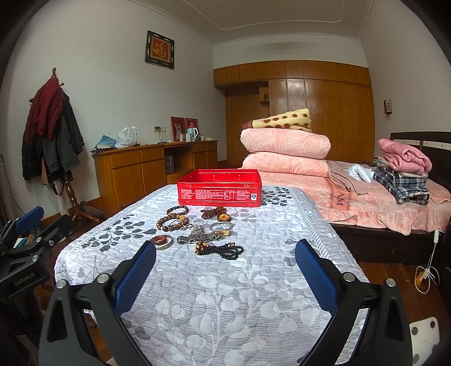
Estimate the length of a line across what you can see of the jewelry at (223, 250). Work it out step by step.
Physical size: about 8.5 cm
Opposite edges: (194, 250), (243, 251)
Size in the image = sqrt((243 - 194)^2 + (251 - 250)^2) = 49 px
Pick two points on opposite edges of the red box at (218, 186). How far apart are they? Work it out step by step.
Physical size: about 24.1 cm
Opposite edges: (177, 186), (261, 188)
Size in the image = sqrt((261 - 177)^2 + (188 - 186)^2) = 84 px
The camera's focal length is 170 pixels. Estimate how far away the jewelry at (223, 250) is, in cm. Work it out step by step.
Distance = focal length * physical size / size in the image = 170 * 8.5 / 49 = 29.5 cm
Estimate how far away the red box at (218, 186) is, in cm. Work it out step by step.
Distance = focal length * physical size / size in the image = 170 * 24.1 / 84 = 48.8 cm
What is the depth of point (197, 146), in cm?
271.9
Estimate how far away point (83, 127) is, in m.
1.384
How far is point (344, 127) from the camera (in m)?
2.735
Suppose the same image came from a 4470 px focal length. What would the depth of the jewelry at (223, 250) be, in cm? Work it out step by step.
Distance = focal length * physical size / size in the image = 4470 * 8.5 / 49 = 775.4 cm
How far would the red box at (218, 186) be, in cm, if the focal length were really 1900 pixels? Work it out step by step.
Distance = focal length * physical size / size in the image = 1900 * 24.1 / 84 = 545.1 cm
